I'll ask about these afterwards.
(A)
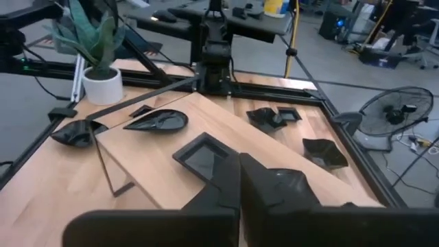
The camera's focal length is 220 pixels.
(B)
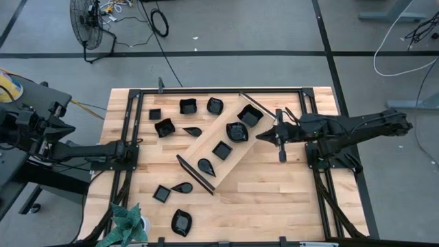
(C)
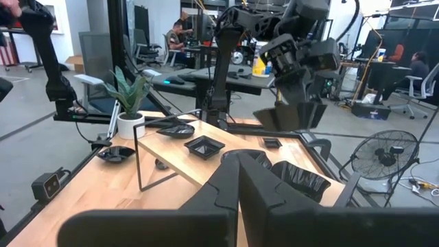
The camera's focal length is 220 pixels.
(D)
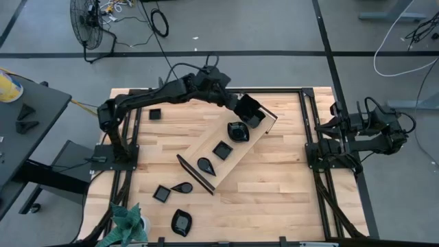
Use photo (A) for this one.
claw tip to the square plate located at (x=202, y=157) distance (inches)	6.7
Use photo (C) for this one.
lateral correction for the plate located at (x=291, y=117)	right
